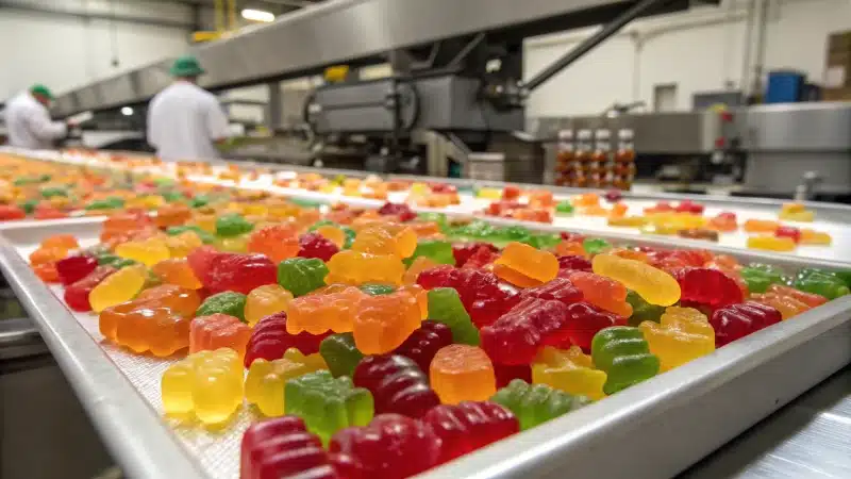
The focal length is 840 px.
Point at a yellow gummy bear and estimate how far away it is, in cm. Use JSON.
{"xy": [277, 378], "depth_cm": 17.2}
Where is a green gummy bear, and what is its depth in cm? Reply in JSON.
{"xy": [536, 402], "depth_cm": 15.8}
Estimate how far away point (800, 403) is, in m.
0.186
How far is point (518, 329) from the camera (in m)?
0.180
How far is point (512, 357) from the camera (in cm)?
18.1
